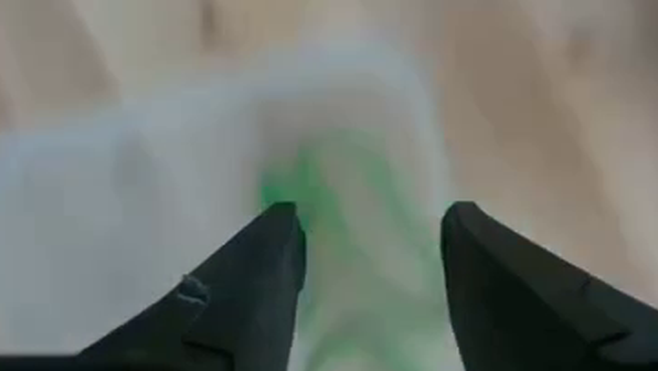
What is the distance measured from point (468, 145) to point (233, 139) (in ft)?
0.261

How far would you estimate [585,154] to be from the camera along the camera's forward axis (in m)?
0.185

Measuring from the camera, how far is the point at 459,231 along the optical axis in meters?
0.095

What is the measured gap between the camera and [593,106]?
0.594 feet

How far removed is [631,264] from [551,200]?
32mm

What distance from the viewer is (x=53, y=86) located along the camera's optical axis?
8.53 inches

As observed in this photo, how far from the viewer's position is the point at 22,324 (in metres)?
0.247

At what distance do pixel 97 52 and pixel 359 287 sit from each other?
0.410 ft

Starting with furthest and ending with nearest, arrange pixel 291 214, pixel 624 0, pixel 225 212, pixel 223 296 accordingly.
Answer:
pixel 225 212, pixel 624 0, pixel 291 214, pixel 223 296

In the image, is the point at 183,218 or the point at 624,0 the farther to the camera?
the point at 183,218

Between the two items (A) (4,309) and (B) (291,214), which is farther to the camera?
(A) (4,309)

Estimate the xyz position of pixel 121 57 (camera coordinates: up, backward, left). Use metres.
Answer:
(0.046, -0.208, 0.074)

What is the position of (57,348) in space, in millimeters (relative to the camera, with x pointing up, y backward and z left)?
(-65, -246, 110)

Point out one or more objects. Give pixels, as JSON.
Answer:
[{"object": "green rubber band", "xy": [337, 218]}]

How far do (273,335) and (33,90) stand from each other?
0.182 metres

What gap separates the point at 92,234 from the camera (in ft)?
0.752

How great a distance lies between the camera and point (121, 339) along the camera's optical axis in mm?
63

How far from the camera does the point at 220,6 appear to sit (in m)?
0.196
